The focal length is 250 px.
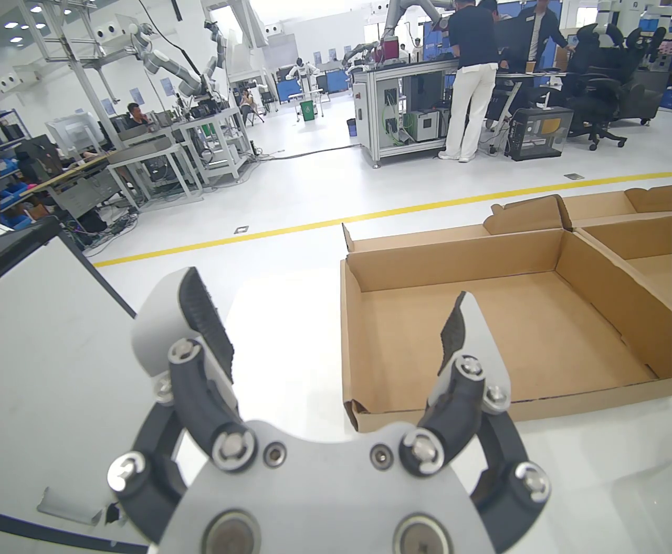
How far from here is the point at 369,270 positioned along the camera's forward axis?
1.258 ft

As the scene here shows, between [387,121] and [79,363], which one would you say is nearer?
[79,363]

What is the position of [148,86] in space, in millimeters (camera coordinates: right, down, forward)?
(-2846, -3078, 3722)

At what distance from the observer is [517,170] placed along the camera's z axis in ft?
7.460

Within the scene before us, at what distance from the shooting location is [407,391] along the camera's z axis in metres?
0.268

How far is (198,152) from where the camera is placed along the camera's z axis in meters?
3.321

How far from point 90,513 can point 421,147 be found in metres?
3.368

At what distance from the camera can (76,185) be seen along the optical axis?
8.951ft

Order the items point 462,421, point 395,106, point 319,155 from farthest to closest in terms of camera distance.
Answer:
point 319,155 > point 395,106 > point 462,421

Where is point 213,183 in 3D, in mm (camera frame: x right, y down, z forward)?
(-1624, -1372, 3508)

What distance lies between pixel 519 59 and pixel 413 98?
1.054 m

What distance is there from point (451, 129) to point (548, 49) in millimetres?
1211

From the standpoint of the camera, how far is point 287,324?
1.254 feet

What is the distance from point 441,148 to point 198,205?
3.013 metres

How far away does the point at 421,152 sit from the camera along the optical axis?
9.947 feet

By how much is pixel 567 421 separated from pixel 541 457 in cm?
4.8

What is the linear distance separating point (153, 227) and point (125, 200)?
4.744 feet

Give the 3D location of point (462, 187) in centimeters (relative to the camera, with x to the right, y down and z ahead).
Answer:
(120.4, -83.4, 219.9)

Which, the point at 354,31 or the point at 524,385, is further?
the point at 354,31

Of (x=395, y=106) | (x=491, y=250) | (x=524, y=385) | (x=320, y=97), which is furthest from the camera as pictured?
(x=320, y=97)

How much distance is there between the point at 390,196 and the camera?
7.517ft

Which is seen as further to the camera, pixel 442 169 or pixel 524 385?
pixel 442 169

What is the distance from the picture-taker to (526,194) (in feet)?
6.380
